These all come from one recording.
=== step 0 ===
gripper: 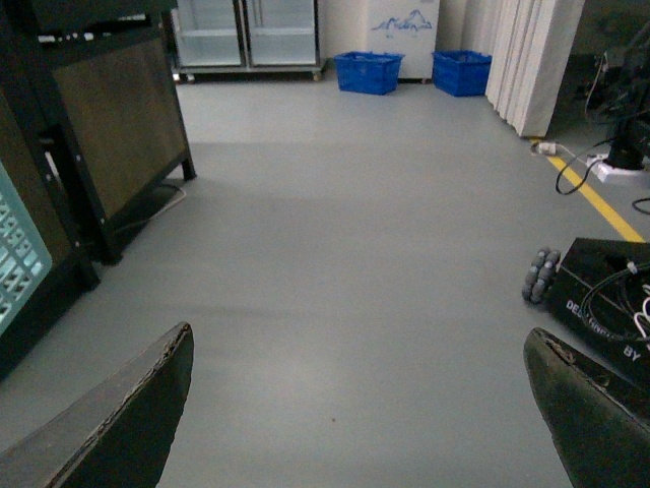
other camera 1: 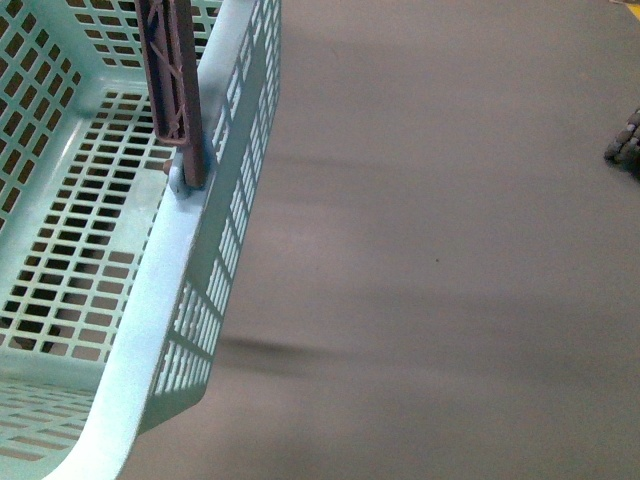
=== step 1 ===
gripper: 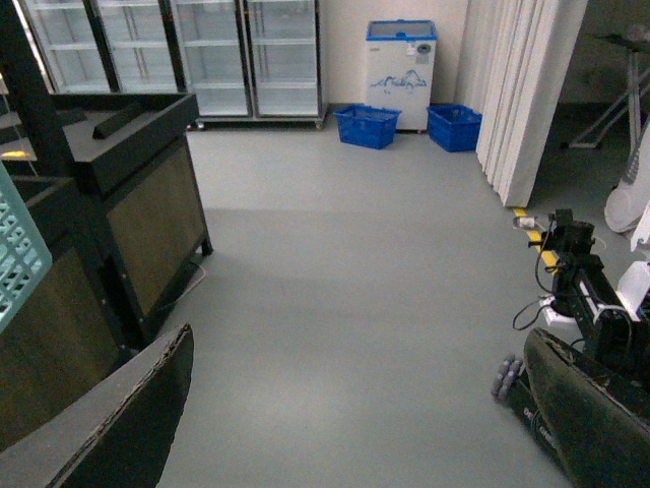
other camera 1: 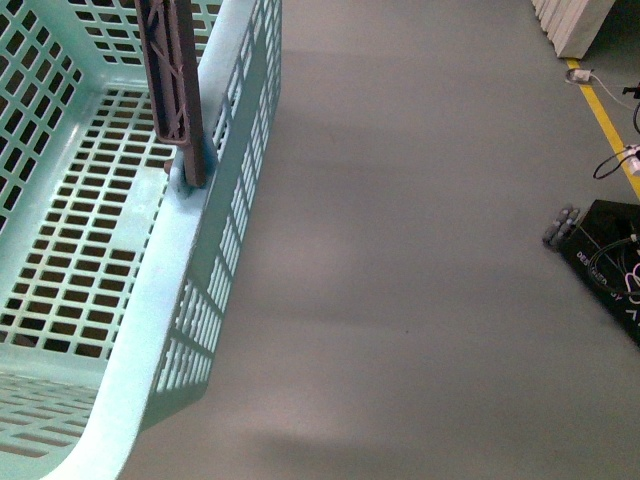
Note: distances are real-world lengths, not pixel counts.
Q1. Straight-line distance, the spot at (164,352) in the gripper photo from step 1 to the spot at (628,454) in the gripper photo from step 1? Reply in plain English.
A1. ~89 millimetres

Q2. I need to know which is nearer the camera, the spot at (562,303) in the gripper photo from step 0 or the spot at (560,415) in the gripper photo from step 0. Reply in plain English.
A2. I'd say the spot at (560,415) in the gripper photo from step 0.

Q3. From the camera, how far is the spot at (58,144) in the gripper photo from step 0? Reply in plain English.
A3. About 954 millimetres.

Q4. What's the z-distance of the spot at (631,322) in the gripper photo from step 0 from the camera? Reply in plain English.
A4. The depth is 720 millimetres.

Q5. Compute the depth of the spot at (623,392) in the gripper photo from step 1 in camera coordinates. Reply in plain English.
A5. The camera is 75 millimetres from the spot at (623,392) in the gripper photo from step 1.

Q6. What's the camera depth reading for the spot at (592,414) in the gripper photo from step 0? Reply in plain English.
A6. 76 millimetres, roughly.

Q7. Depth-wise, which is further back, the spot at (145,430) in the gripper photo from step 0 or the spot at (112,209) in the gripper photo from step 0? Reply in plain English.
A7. My answer is the spot at (112,209) in the gripper photo from step 0.

